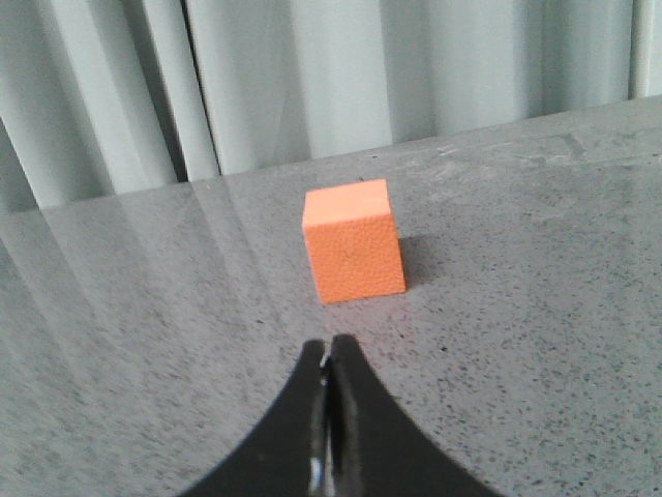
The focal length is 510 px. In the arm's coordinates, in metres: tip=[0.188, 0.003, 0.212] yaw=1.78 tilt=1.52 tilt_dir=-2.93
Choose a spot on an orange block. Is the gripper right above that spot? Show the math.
Orange block: at (350, 233)
Going straight down, the gripper lands: below the image
Gap right in the image ≈ 0.000 m
Gap up in the image ≈ 0.207 m
Image right, in the arm's axes = (cos(yaw), sin(yaw)) = (cos(1.78), sin(1.78)) = (-0.208, 0.978)
Image up, in the arm's axes = (-sin(yaw), cos(yaw)) = (-0.978, -0.208)
Move = gap right × image right + gap up × image up = 0.000 × (-0.208, 0.978) + 0.207 × (-0.978, -0.208) = (-0.202, -0.043) m
Goal = tip + move = (0.188, 0.003) + (-0.202, -0.043) = (-0.014, -0.040) m
Distance to move = √((-0.202)² + (-0.043)²) = 0.207 m
Lined up (within 0.02 m)? 0.207 ≥ 0.02, so no
